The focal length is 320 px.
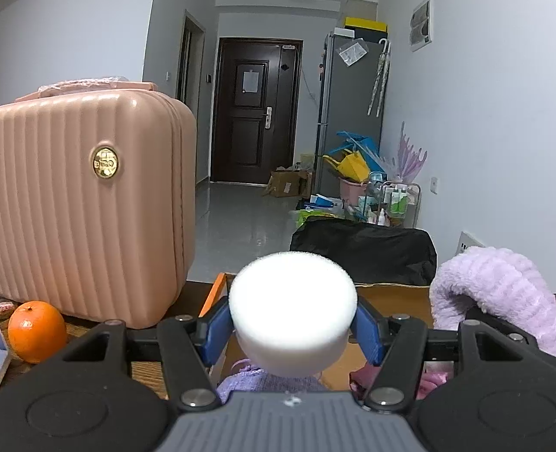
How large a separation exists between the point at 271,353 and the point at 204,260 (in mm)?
2243

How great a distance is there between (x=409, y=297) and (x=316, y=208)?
94.44 inches

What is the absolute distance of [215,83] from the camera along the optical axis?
13.792ft

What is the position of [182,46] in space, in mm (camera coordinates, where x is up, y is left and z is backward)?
(1926, 1052, -2993)

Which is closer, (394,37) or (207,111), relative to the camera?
(394,37)

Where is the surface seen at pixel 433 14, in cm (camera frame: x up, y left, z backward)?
(127.6, -91.9, -146.2)

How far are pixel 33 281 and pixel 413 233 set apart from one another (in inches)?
40.35

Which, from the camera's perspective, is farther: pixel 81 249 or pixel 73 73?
pixel 73 73

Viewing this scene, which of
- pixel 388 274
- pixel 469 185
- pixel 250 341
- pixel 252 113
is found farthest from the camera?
pixel 252 113

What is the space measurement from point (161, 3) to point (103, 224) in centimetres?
275.6

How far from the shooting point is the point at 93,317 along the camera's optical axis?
0.284 m

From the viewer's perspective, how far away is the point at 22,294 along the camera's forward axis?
279 millimetres

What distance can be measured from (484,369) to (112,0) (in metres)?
2.998

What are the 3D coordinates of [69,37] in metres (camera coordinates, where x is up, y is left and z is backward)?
(1.604, 1.825, -1.994)

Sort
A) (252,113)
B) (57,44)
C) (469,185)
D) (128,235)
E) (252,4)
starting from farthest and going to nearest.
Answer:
1. (252,113)
2. (252,4)
3. (57,44)
4. (469,185)
5. (128,235)

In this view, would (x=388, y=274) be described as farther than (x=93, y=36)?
No

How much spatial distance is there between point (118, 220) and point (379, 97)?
277.1 cm

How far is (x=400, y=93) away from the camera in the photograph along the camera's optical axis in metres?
2.168

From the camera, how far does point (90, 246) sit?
25.8cm

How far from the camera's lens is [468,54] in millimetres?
1154

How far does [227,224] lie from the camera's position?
119.22 inches

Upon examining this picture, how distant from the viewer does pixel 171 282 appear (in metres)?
0.304

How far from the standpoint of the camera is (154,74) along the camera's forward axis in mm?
2345
